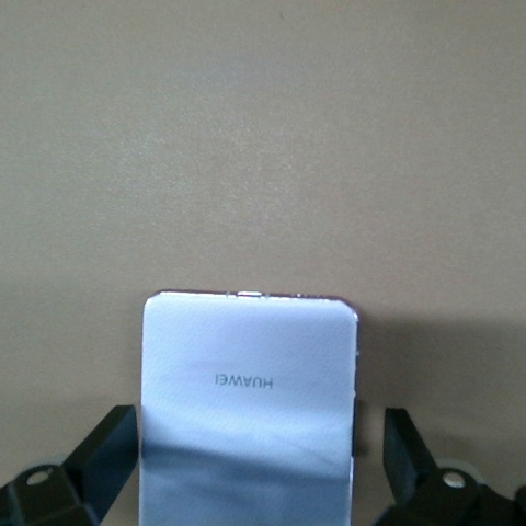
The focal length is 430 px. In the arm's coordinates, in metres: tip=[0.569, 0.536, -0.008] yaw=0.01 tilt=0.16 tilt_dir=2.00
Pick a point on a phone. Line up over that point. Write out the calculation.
Phone: at (250, 385)
Where the gripper would land: (264, 419)
Gap right in the image: about -0.002 m
Gap up in the image: about 0.018 m
Image right, in the arm's axes = (cos(yaw), sin(yaw)) = (cos(0.01), sin(0.01)) = (1.000, 0.010)
Image up, in the arm's axes = (-sin(yaw), cos(yaw)) = (-0.010, 1.000)
Move = gap right * image right + gap up * image up = -0.002 * (1.000, 0.010) + 0.018 * (-0.010, 1.000) = (-0.002, 0.018) m
New position = tip + move = (0.569, 0.536) + (-0.002, 0.018) = (0.567, 0.554) m
Length of the move = sqrt((-0.002)^2 + 0.018^2) = 0.018 m
Lined up to begin with (within 0.02 m)? 0.018 < 0.02, so yes
